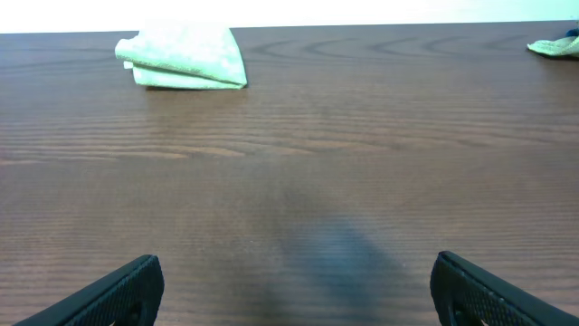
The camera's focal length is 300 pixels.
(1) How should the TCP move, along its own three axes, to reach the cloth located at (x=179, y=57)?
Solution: left by 0.142 m / up by 0.030 m / forward by 0.320 m
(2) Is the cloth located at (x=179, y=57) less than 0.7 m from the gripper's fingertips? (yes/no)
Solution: yes
